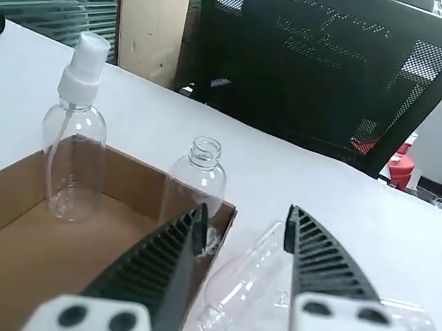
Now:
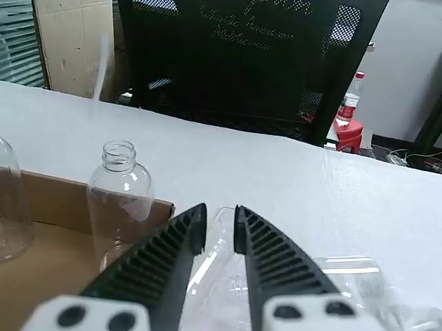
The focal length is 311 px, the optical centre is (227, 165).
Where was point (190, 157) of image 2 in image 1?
[247, 162]
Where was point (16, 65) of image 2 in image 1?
hidden
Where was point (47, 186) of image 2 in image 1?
[123, 164]
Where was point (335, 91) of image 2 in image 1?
[403, 126]
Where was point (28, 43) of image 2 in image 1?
[107, 21]
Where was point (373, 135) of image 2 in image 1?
[422, 177]
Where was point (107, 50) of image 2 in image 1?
[175, 41]
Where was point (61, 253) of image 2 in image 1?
[121, 228]
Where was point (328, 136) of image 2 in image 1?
[382, 170]
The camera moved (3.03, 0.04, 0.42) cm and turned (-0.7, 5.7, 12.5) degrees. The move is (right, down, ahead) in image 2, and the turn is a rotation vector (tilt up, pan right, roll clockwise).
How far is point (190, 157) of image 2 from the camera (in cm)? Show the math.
Same point in image 1: (247, 162)
Lens distortion: small
With the camera's turn undone = (247, 162) rotated by (0.7, -5.7, -12.5) degrees = (215, 157)
Shift in x = 215 - 190 = 25 px
Pixels from centre = 215 - 227 = -12 px
Depth = (focal length * move right - pixels from centre * move ahead) / shift = (311 * 3.03 - (-12) * 0.42) / 25 = (942.33 - (-5.04)) / 25 = 947.37 / 25 = 37.9 cm
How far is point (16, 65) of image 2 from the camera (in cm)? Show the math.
Same point in image 1: hidden, so can't triangulate
Estimated depth: about 91.0 cm
